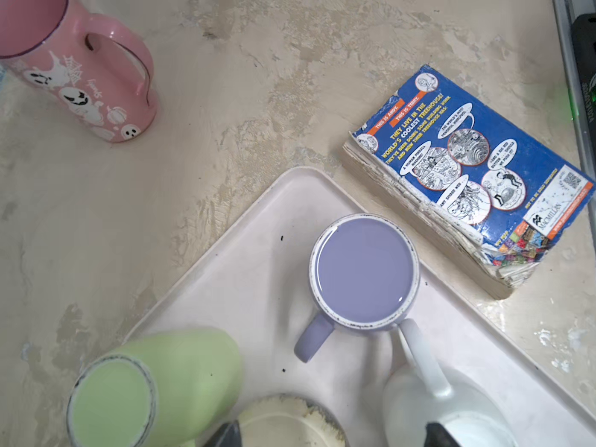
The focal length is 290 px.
Prompt: To crop this photo so the upturned cream mug at 293,438 is cut out but the green mug at 150,395 stays in, which side should be trimmed: right or left?
Response: Right.

Prompt: With respect to the green mug at 150,395, does a rightward slide of the gripper in the camera image move it toward it or away from it?
Response: Away from it.

